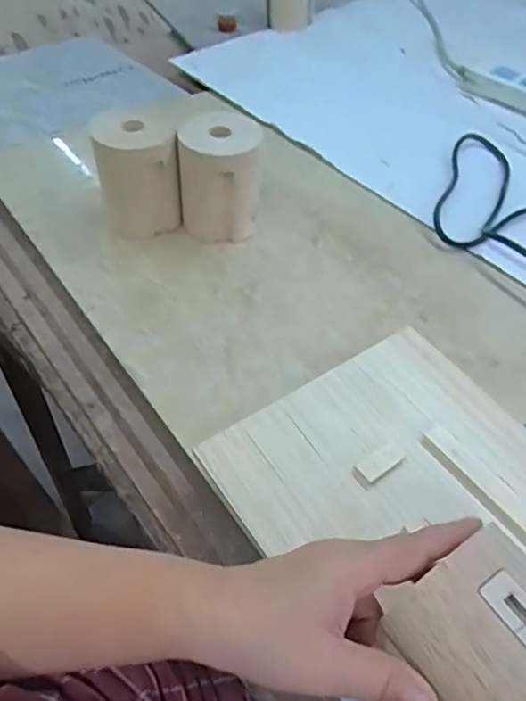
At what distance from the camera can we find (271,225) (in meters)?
0.554

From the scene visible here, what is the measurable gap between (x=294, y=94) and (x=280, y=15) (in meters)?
0.115

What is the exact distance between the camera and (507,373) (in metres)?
0.467

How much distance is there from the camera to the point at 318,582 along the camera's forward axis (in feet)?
0.803

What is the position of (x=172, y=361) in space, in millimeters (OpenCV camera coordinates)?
(-76, 9, 457)

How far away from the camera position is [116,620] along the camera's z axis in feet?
0.817

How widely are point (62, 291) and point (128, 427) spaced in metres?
0.168

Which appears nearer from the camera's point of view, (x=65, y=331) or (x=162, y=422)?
(x=162, y=422)

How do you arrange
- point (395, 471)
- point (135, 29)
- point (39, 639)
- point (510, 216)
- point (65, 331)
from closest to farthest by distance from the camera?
point (39, 639) < point (395, 471) < point (65, 331) < point (510, 216) < point (135, 29)

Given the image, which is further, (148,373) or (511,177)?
(511,177)

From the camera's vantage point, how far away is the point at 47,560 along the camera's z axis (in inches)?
10.50

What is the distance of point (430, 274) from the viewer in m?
0.536

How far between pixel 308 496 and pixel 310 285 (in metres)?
0.224

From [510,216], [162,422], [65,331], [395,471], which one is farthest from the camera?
[510,216]

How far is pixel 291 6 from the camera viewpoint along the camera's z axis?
2.796 ft

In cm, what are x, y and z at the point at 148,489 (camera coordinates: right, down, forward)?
(-8.6, 10.4, 41.0)

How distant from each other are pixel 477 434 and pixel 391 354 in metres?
0.087

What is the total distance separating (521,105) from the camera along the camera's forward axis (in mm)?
705

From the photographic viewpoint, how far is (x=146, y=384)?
44.0cm

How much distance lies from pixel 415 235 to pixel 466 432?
249mm

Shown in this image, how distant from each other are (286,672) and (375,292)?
35.6 centimetres

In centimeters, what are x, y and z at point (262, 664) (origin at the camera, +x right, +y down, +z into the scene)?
(0.0, 13.9, 24.2)

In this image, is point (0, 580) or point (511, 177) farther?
point (511, 177)
